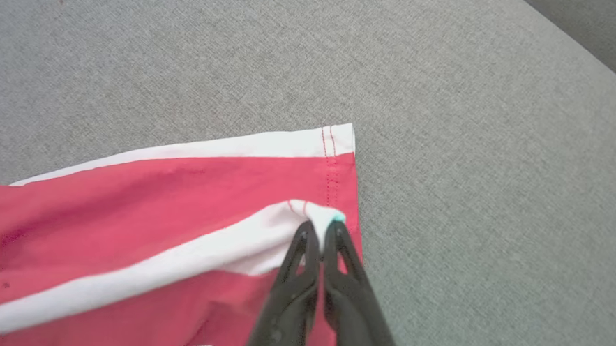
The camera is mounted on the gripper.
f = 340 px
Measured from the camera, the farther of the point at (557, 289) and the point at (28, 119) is the point at (28, 119).
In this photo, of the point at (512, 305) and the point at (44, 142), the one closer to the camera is the point at (512, 305).
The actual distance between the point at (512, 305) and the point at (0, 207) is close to 31.4 cm.
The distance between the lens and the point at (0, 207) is 20.1 cm.
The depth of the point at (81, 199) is 20.2 cm.
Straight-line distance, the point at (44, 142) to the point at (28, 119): 2.5 cm.
